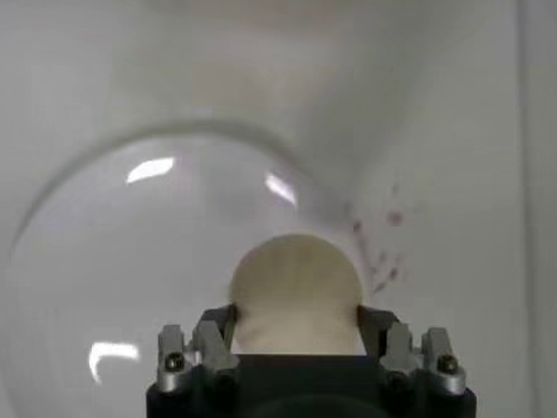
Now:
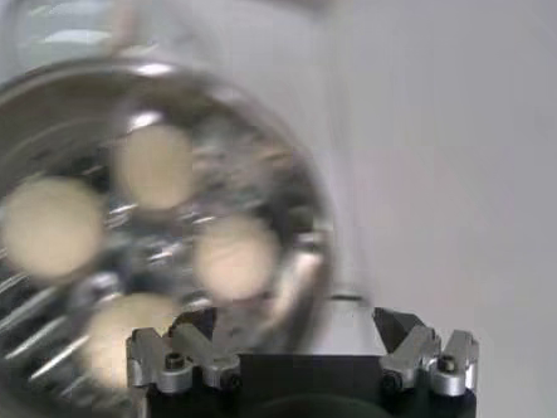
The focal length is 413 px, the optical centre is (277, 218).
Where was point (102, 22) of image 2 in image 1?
out of view
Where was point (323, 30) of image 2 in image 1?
out of view
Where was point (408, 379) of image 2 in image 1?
on the gripper
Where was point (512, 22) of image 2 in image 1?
out of view
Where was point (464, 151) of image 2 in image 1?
out of view
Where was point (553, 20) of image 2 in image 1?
out of view
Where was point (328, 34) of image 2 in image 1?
out of view
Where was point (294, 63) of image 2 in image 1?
out of view
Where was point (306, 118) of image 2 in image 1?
out of view
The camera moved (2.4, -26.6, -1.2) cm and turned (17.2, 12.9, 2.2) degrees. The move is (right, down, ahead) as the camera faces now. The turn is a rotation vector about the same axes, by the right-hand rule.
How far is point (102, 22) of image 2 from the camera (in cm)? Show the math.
In image 1: out of view, so can't triangulate
Depth ≈ 60.6 cm
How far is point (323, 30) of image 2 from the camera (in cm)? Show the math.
In image 1: out of view, so can't triangulate
Depth ≈ 78.1 cm
